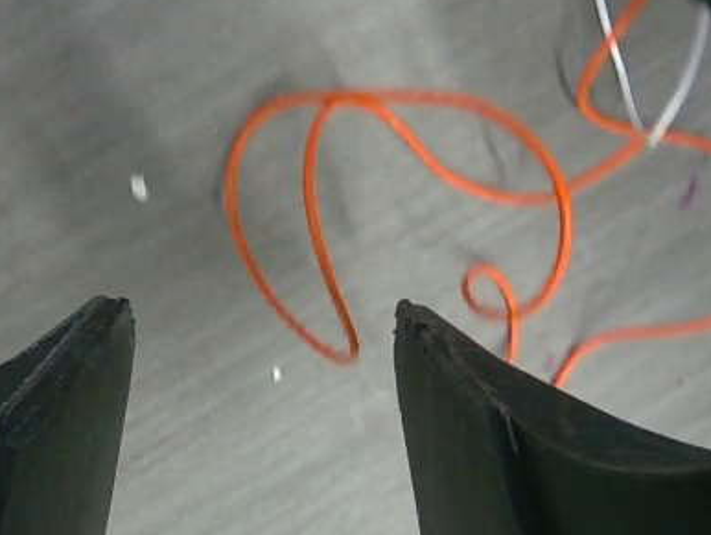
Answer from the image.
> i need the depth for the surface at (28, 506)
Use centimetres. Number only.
8
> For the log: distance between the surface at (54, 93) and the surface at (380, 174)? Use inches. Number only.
3
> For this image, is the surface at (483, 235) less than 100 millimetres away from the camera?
no
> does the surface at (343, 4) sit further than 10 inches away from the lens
no
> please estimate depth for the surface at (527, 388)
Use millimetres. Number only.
99
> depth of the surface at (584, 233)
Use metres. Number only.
0.20
